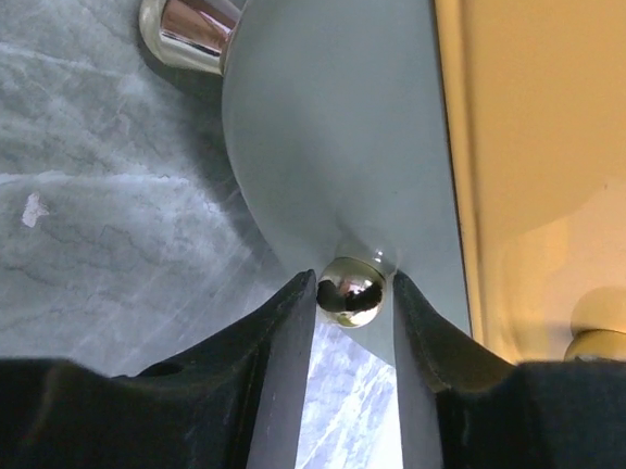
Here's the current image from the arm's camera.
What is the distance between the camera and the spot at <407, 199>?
Around 117 mm.
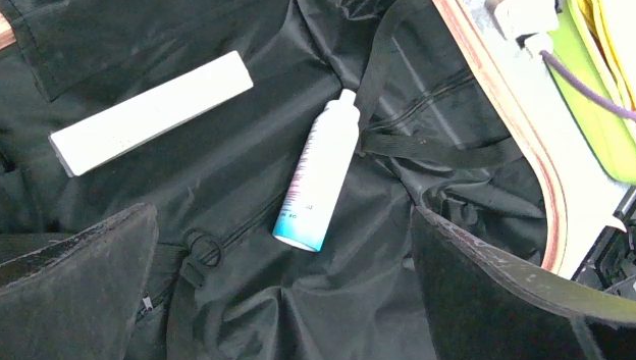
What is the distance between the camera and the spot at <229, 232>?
Around 380 mm.
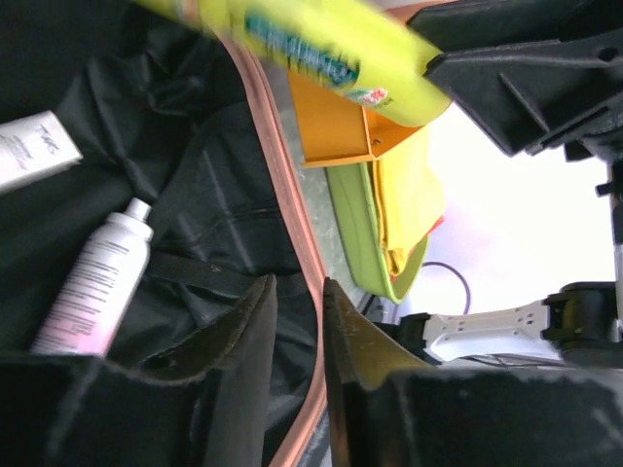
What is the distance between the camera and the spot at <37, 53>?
Around 250 mm.
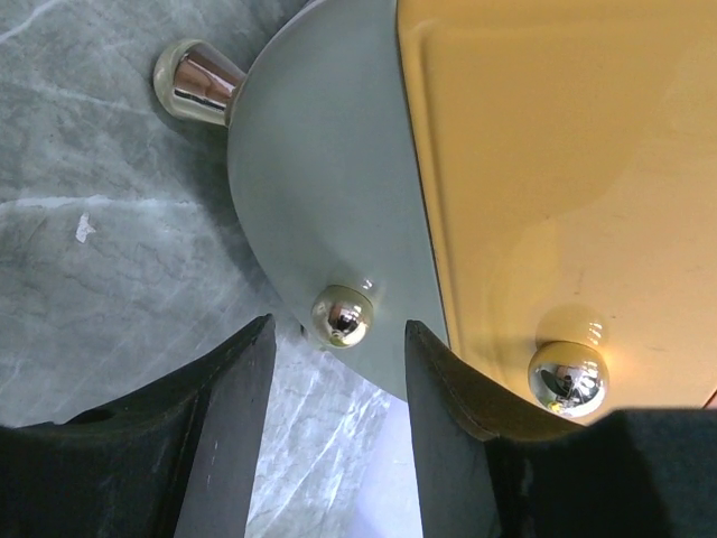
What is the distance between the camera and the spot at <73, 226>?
Around 140 mm.
